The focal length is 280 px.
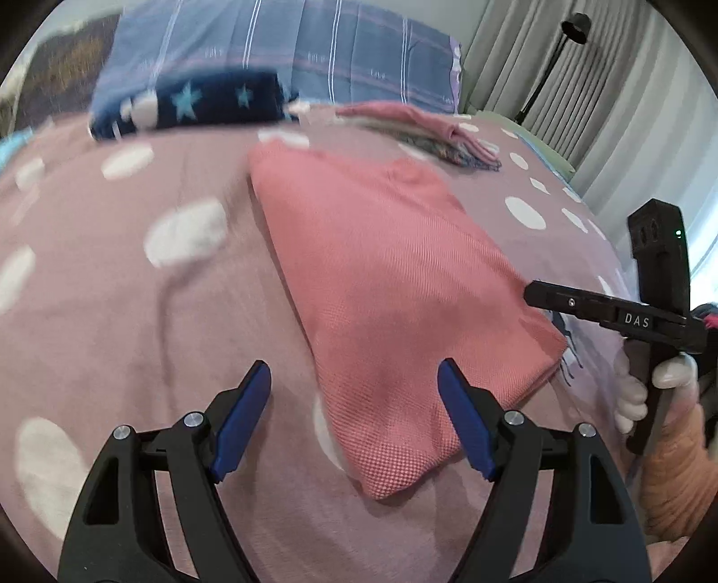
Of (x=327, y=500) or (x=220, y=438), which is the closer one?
(x=220, y=438)

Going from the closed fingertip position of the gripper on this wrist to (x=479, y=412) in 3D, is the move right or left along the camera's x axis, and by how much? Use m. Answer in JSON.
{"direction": "right", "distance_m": 0.039}

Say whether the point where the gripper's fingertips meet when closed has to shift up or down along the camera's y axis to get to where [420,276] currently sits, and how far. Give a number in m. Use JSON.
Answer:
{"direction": "up", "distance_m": 0.044}

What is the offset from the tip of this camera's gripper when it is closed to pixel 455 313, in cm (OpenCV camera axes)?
(6.2, -2.1, 3.1)

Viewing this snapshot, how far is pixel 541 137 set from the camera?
0.914 meters

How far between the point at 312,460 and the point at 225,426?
53mm

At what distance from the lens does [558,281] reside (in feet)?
0.830

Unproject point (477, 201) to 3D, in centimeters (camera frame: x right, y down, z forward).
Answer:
(15.3, -11.3, 30.8)

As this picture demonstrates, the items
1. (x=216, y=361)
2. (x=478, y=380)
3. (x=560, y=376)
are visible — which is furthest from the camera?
(x=560, y=376)

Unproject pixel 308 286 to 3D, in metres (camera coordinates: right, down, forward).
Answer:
(-0.024, -0.002, 0.141)

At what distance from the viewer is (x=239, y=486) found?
87 mm

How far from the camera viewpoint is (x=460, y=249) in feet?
0.660

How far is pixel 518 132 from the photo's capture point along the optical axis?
85.6 cm

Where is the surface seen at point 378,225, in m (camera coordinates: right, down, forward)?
(0.016, -0.043, 0.176)

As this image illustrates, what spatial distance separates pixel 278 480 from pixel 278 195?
0.167 meters

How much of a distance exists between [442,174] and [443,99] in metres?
0.979

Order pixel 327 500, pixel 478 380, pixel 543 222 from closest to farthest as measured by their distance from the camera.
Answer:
pixel 327 500 < pixel 478 380 < pixel 543 222

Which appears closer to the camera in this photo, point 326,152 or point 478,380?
point 478,380

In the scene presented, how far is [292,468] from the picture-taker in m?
0.099

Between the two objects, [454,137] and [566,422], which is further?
[454,137]

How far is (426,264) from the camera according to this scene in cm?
17.1

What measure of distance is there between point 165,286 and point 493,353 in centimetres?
20.7

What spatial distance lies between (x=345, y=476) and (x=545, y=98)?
1.508m

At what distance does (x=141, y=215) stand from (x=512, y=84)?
159.9cm

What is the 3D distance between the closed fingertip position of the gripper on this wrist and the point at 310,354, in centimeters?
2.4

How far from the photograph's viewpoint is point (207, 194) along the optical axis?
0.642 ft

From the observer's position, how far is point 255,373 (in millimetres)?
101
